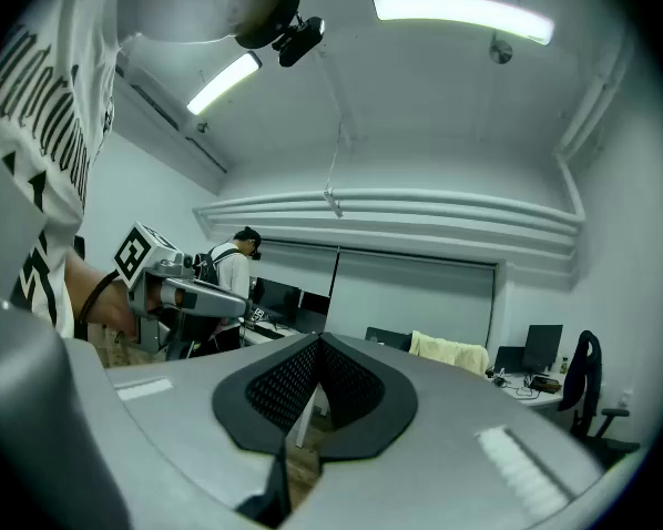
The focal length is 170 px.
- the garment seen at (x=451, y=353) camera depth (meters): 0.46
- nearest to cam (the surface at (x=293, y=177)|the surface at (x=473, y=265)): surface at (x=473, y=265)
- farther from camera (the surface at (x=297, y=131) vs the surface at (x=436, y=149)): surface at (x=297, y=131)
